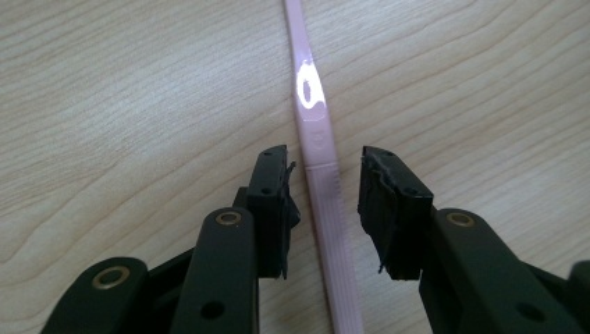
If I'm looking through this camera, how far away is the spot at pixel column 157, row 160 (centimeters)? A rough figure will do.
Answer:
Depth: 12 centimeters.
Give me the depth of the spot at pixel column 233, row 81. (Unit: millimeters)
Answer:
Depth: 115 millimeters.
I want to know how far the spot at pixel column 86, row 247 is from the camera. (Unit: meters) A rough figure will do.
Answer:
I'd say 0.12 meters.
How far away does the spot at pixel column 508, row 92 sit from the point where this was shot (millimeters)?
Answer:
About 123 millimeters from the camera.
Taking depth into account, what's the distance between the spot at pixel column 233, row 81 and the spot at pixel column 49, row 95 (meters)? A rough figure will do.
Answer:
Roughly 0.07 meters.
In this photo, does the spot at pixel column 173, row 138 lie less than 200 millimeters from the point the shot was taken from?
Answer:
yes
